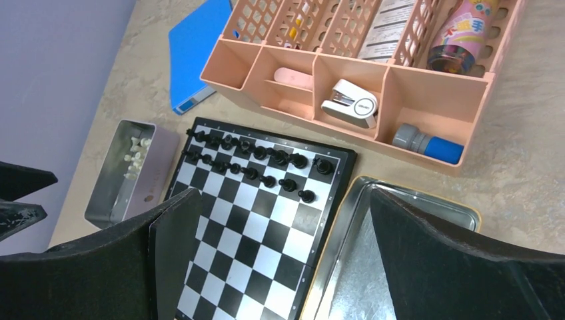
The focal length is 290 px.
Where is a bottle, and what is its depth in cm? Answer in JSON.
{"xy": [458, 43], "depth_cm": 28.1}
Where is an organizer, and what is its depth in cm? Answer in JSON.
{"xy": [434, 100], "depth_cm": 28.7}
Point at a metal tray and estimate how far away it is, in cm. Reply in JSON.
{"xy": [348, 295], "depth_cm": 30.9}
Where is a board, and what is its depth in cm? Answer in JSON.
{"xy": [262, 233], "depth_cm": 36.3}
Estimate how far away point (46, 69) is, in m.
0.615
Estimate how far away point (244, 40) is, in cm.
42.5
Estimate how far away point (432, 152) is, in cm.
28.4
